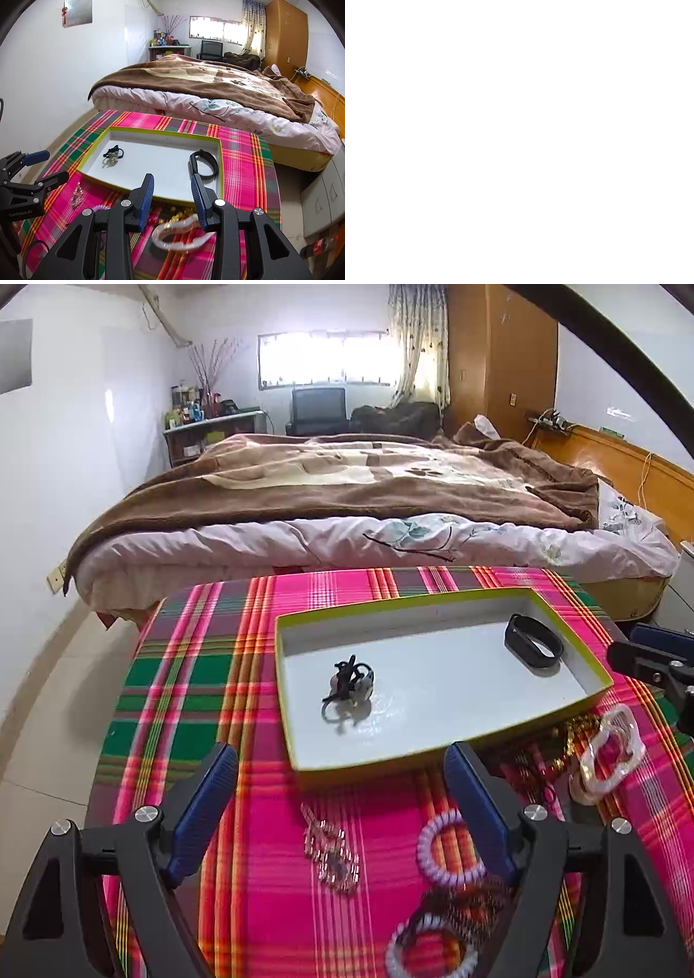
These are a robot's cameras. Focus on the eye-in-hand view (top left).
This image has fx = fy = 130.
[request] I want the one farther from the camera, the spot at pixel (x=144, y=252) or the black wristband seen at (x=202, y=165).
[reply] the black wristband seen at (x=202, y=165)
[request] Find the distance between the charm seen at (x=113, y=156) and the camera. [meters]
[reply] about 0.261 m
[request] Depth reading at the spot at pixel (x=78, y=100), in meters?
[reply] about 1.179 m
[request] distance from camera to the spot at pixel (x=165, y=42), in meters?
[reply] about 2.107 m
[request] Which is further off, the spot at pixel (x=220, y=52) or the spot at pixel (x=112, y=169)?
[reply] the spot at pixel (x=220, y=52)
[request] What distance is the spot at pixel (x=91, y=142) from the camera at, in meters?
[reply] about 0.327 m
